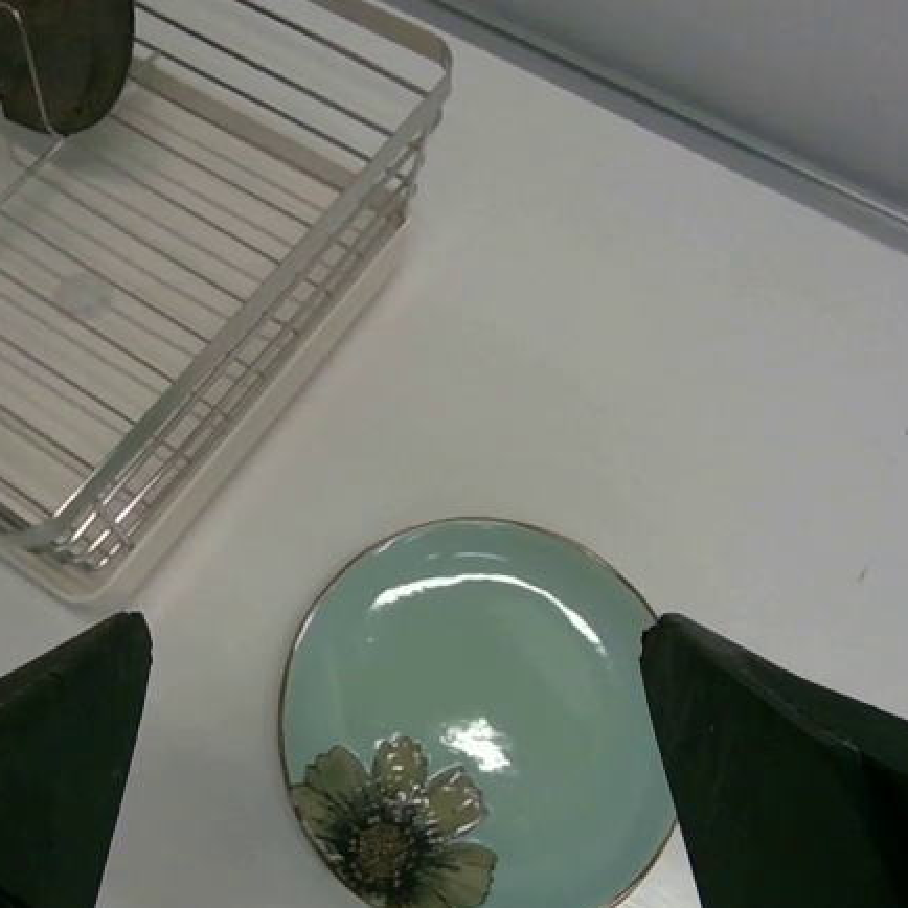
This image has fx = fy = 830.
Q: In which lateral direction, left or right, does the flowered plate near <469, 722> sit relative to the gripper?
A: right
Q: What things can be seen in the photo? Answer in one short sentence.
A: A green plate with a flower on it, a metal wire rack on a pale tray, a dark object in the rack and two dark gripper fingers are on or above a white surface.
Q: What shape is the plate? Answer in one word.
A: Round
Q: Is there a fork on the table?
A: No, there is no fork in view.
